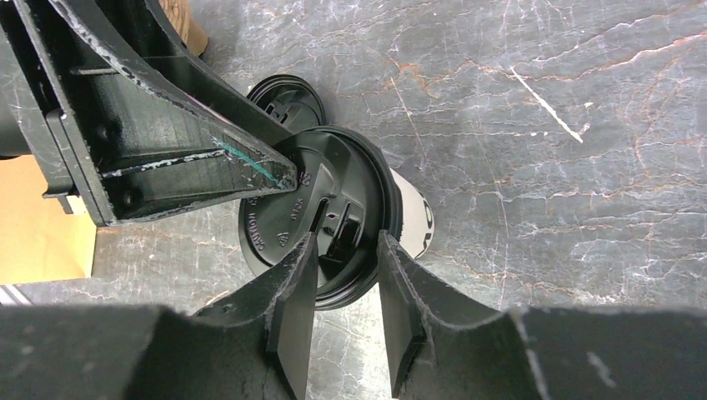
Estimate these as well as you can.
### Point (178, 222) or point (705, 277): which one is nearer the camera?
point (705, 277)

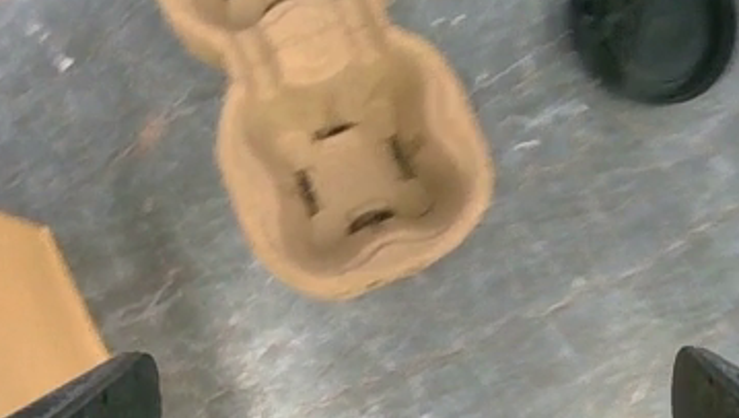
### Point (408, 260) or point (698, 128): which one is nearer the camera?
point (408, 260)

